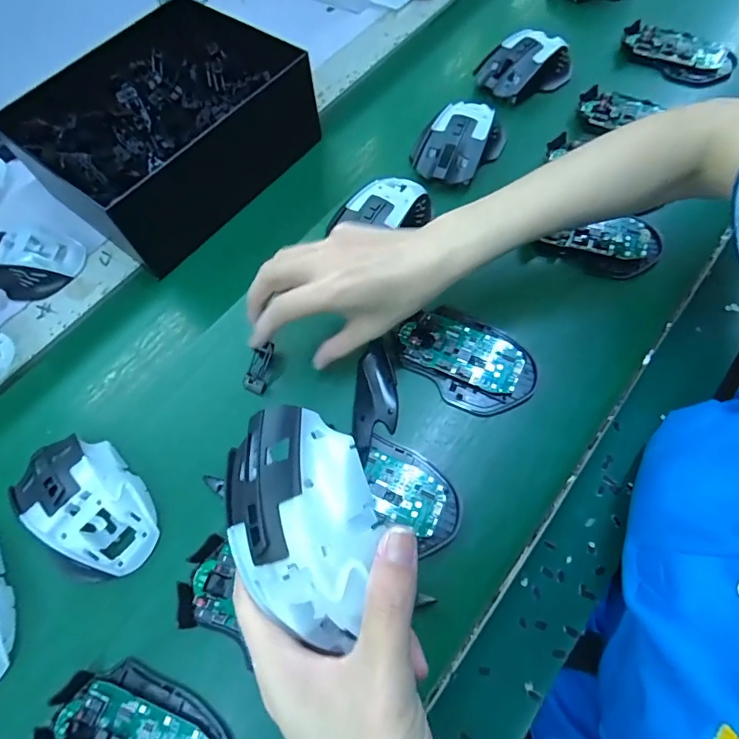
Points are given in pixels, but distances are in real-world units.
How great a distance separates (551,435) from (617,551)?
86 millimetres

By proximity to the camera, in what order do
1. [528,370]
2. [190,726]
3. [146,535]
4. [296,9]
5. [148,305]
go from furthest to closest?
[296,9] → [148,305] → [528,370] → [146,535] → [190,726]

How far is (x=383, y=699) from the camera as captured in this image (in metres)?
0.150

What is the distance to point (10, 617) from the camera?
29.4 cm

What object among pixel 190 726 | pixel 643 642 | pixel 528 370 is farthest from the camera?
pixel 528 370

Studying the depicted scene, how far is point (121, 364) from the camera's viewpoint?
372 millimetres

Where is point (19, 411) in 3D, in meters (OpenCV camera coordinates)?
(-0.289, 0.034, 0.361)

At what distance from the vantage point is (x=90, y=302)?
396 millimetres

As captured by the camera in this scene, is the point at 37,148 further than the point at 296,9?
No

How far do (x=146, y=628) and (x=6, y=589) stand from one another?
10.3 centimetres

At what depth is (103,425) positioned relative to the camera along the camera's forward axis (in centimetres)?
35.0

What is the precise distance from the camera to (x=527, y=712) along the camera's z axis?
270mm

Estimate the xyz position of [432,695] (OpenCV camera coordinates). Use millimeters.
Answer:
(38, 199, 275)

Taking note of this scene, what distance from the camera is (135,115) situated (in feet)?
1.431

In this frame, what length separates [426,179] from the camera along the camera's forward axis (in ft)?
1.406

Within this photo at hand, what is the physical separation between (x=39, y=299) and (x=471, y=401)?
39.3cm

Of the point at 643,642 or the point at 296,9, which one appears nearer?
the point at 643,642

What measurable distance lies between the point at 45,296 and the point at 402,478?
0.359m

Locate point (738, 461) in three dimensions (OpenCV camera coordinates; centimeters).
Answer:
(17.5, 4.4, 21.7)

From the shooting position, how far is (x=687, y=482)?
0.786 feet

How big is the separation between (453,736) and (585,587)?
12.1 centimetres

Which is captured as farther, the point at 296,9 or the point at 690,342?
the point at 296,9

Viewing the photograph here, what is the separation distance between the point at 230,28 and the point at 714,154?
1.409 ft
